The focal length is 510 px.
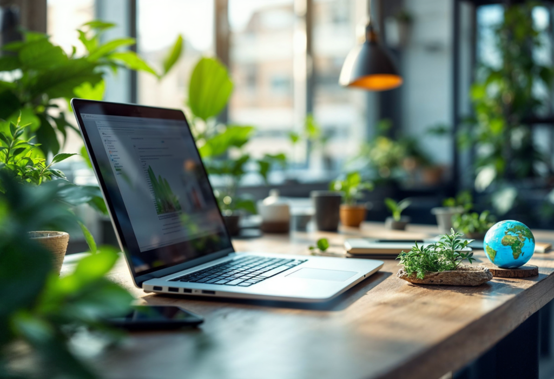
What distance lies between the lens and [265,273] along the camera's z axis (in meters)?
0.86

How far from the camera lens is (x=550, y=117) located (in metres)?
3.76

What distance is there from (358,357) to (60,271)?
2.08ft

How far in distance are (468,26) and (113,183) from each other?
186 inches

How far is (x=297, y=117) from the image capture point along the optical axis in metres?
4.37

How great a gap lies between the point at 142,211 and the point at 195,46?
8.80ft

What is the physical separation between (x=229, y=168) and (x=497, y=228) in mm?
1007

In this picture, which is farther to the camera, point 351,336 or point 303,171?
point 303,171

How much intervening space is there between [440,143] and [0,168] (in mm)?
4918

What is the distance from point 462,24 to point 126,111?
4588 millimetres

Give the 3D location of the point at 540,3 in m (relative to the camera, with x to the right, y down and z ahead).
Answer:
(1.85, -1.31, 3.56)

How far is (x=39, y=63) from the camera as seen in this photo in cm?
117

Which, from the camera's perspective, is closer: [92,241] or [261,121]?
[92,241]

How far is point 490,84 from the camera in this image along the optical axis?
3.75m

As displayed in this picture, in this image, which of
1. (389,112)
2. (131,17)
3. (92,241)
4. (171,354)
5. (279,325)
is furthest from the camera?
(389,112)

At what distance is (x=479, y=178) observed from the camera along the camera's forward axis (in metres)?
3.79

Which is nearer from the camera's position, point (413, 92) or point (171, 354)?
point (171, 354)

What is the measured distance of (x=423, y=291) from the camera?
0.80 meters

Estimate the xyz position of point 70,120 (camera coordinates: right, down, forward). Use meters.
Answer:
(-1.13, -0.38, 2.77)

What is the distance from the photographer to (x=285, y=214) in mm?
1636

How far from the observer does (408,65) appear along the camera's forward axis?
5.28 m

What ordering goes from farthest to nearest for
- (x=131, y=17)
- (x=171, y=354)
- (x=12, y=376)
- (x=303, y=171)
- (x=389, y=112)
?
(x=389, y=112), (x=303, y=171), (x=131, y=17), (x=171, y=354), (x=12, y=376)

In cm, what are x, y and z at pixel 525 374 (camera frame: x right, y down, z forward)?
(50, 37, 101)
